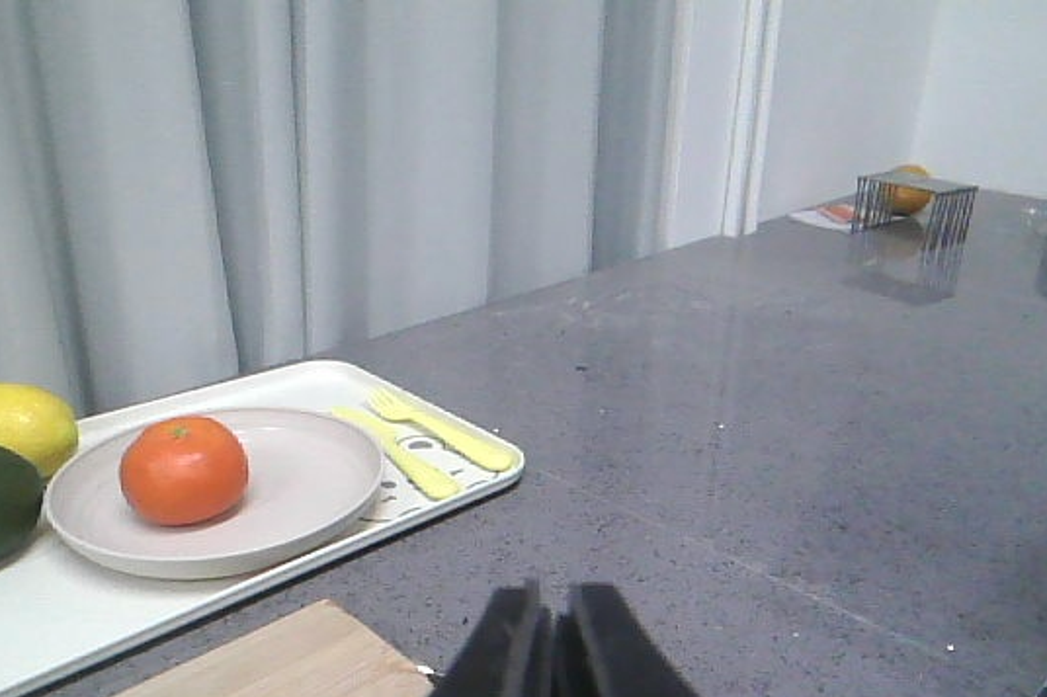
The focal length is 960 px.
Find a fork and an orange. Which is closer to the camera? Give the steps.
Fork: at (387, 405), depth: about 74.8 cm
Orange: at (184, 469), depth: about 55.6 cm
Compare the depths: 55.6 < 74.8
Closer to the camera: orange
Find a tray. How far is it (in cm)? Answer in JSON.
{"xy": [10, 629], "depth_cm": 49.1}
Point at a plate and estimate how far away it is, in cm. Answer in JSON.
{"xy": [313, 467], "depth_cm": 65.2}
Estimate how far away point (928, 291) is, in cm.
108.8
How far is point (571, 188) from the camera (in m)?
1.083
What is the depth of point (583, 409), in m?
0.774
